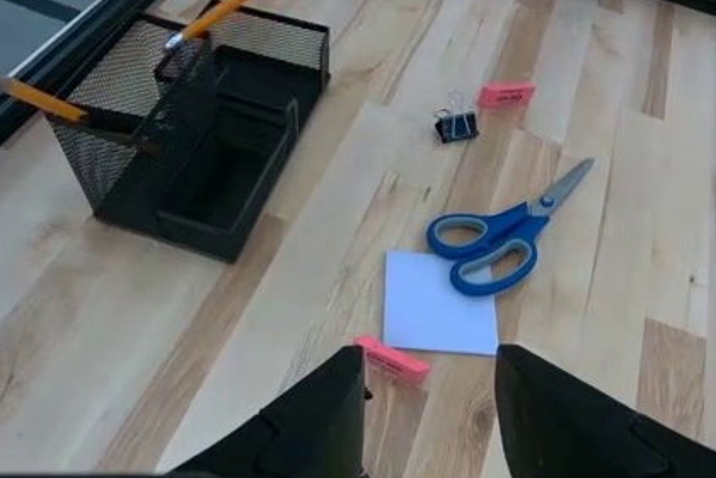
In image pixel coordinates, with x growing rightward, does the pencil located at (7, 84) have a larger x value than the black binder clip located at (457, 127)?
[A] yes
[B] no
B
After rotating the image 180 degrees, is the pencil located at (7, 84) on the left or right of the black binder clip located at (457, 127)?
[A] left
[B] right
B
Suppose the image is mirrored top-to-bottom; is the blue-handled scissors located at (507, 229) then positioned higher in it than the black binder clip located at (457, 127)?
[A] yes
[B] no
A
